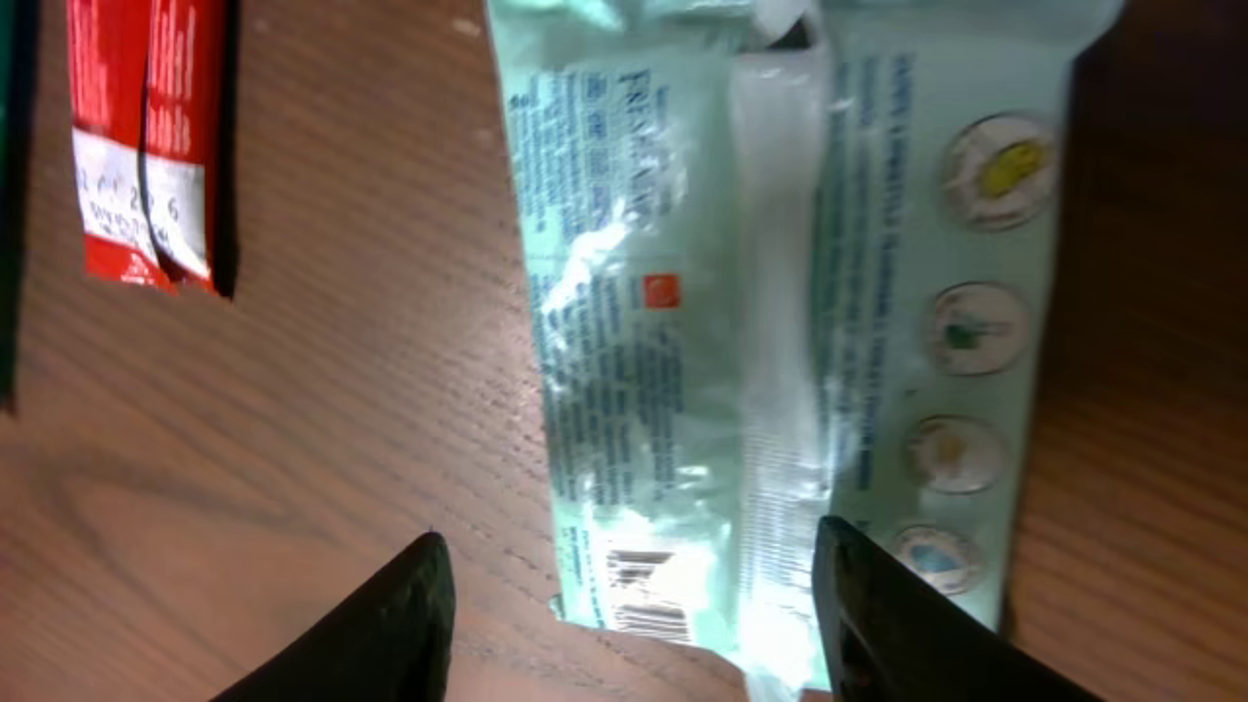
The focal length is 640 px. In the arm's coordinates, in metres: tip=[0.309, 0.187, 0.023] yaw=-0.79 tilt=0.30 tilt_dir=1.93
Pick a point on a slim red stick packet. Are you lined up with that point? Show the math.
Slim red stick packet: at (145, 41)
Going straight down, the gripper lands at: (639, 530)
Gap right in the picture ≈ -0.099 m
Gap up in the picture ≈ 0.081 m
Picture right, in the arm's axes = (cos(yaw), sin(yaw)) = (cos(-0.79), sin(-0.79)) = (0.704, -0.710)
Picture up, in the arm's axes = (-sin(yaw), cos(yaw)) = (0.710, 0.704)
Move = gap right × picture right + gap up × picture up = -0.099 × (0.704, -0.710) + 0.081 × (0.710, 0.704) = (-0.012, 0.127) m
Target = tip + move = (0.309, 0.187) + (-0.012, 0.127) = (0.297, 0.314) m
Length of the move = √((-0.012)² + 0.127²) = 0.128 m
Lined up (within 0.02 m)? 0.128 ≥ 0.02, so no
